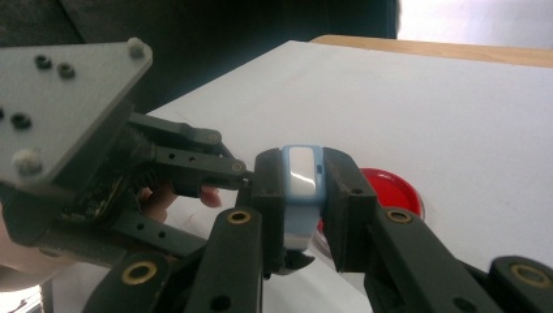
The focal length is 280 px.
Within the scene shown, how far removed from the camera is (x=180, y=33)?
1.050 m

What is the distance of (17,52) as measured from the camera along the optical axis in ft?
0.292

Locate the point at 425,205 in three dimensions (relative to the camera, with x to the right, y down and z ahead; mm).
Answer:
(111, 37, 208)

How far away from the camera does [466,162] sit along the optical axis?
0.231 metres

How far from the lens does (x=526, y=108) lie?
262 mm

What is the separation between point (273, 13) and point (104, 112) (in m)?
1.260

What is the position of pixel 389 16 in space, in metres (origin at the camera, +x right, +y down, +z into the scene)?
(0.507, -0.625, 1.260)

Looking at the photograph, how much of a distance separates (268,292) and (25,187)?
15.2cm

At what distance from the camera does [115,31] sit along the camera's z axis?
3.109ft

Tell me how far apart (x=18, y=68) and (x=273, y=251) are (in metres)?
0.095

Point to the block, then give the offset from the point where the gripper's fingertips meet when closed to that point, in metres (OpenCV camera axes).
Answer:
(300, 187), offset (-0.001, 0.003, -0.024)

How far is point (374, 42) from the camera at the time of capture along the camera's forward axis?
0.536m

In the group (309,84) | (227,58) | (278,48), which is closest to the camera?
(309,84)

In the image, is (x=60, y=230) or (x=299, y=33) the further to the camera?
(x=299, y=33)

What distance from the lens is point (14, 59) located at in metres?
0.088

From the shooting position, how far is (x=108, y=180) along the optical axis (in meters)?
0.123

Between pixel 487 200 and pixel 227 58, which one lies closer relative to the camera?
pixel 487 200

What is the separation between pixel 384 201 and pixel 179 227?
17.4 cm
